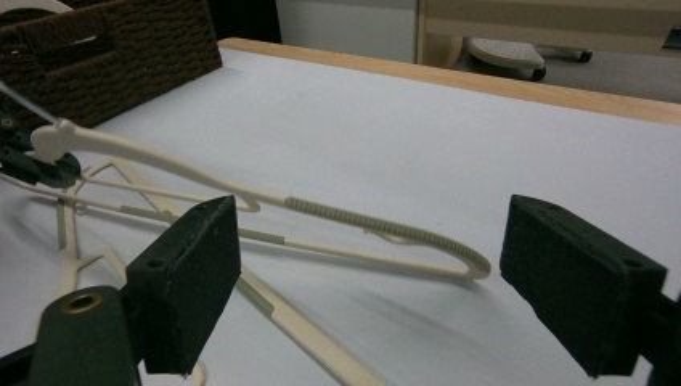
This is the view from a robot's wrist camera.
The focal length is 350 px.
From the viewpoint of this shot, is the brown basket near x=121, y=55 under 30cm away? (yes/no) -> no
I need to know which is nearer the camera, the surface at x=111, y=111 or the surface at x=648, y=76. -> surface at x=111, y=111
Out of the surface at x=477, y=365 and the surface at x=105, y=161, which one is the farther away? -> surface at x=105, y=161
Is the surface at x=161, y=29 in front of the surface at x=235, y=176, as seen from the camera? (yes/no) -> no
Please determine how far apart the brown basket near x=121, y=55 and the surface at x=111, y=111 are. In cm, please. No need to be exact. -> 7
